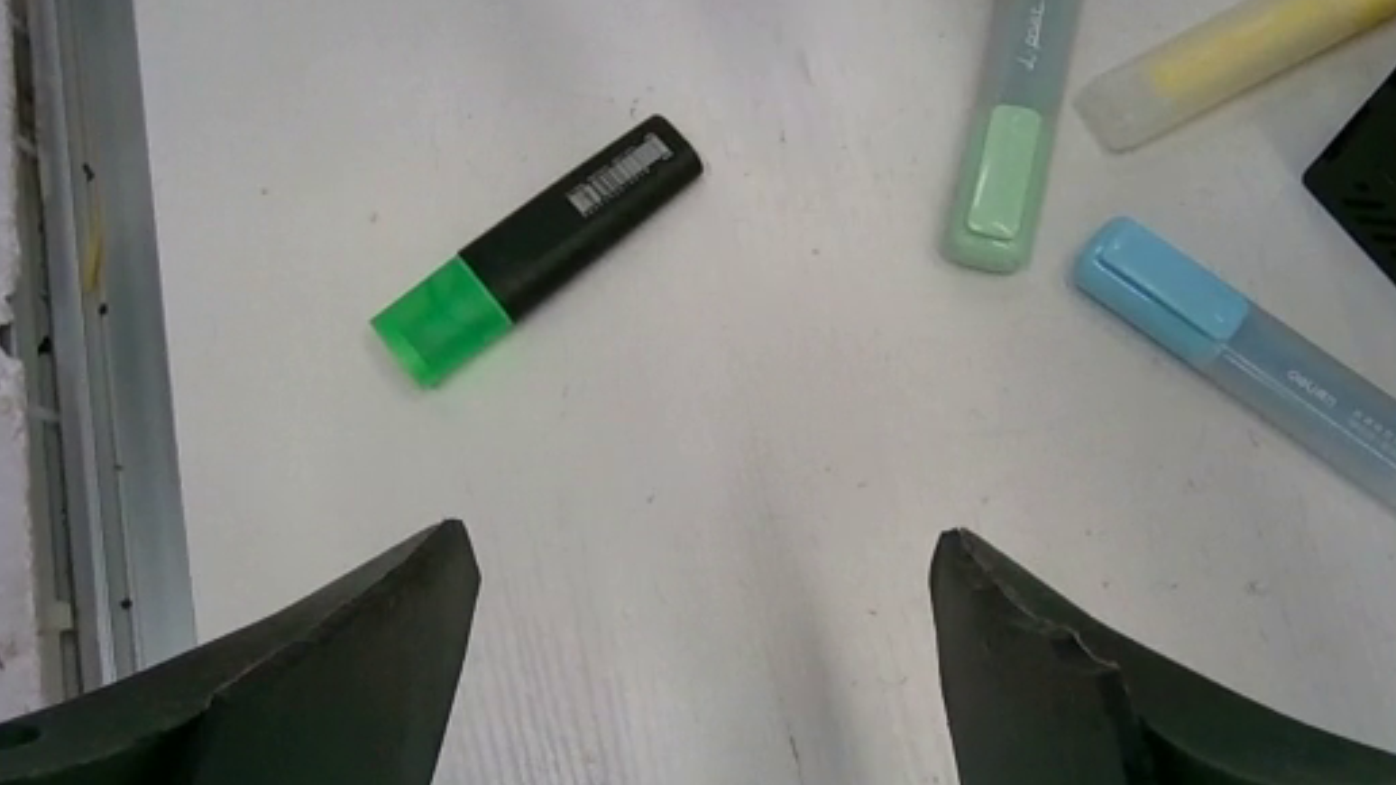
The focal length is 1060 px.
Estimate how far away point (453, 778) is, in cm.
28.1
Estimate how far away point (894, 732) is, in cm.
27.5
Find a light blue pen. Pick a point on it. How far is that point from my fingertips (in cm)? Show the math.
Where the fingertips would meet: at (699, 556), depth ≈ 14.9 cm
Light blue pen: at (1272, 369), depth ≈ 27.7 cm
Forward = object depth - fingertip depth = 27.7 - 14.9 = 12.8 cm
Right of the fingertips ≈ 14.5 cm
Down from the fingertips ≈ -3.5 cm
Distance = √(forward² + right² + down²) = √(12.8² + 14.5² + (-3.5)²) = 19.7 cm
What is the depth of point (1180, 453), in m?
0.288
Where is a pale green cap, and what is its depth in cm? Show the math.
Location: (999, 190)
Edges: (980, 270), (1026, 108)
Size in pixels = √((1026 - 980)² + (270 - 108)²) = 168 px
True size ≈ 4.8 cm
Distance = focal length · true size / size in pixels = 1060 · 4.8 / 168 = 30.3 cm
